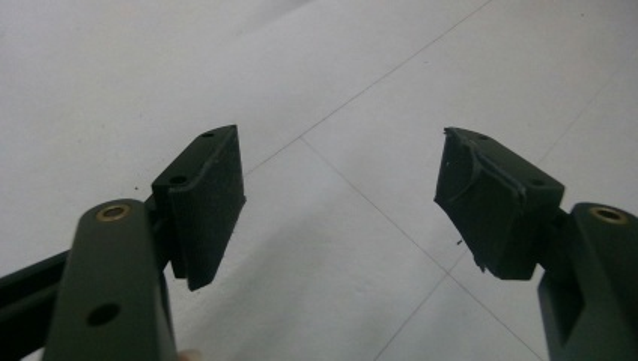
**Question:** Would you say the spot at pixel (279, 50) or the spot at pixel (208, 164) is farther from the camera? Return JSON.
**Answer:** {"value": "spot at pixel (279, 50)"}

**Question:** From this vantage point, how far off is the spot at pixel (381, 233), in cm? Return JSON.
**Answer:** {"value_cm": 14.3}

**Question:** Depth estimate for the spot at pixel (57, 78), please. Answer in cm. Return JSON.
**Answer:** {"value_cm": 17.5}

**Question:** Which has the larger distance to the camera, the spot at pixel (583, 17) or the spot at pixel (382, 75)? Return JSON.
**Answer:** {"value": "spot at pixel (583, 17)"}

